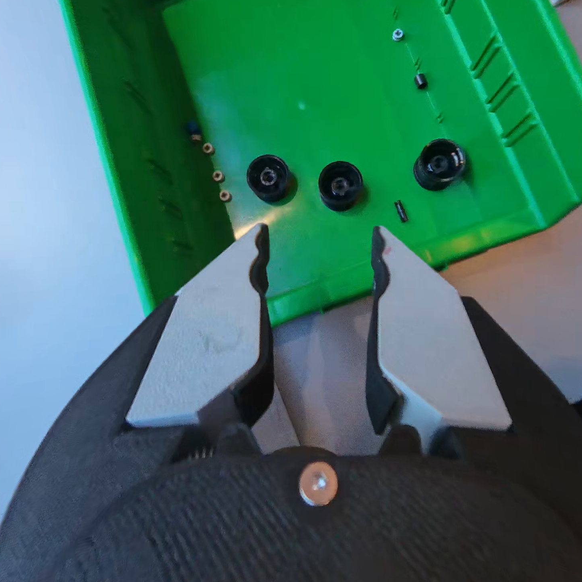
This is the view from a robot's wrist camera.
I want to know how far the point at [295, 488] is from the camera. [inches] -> Roughly 2.1 in.
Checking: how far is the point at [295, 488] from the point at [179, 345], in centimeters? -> Roughly 4.3 cm.
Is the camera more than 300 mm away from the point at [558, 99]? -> No.
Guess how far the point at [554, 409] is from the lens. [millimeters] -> Roughly 62 mm.
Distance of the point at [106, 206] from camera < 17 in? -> Yes.
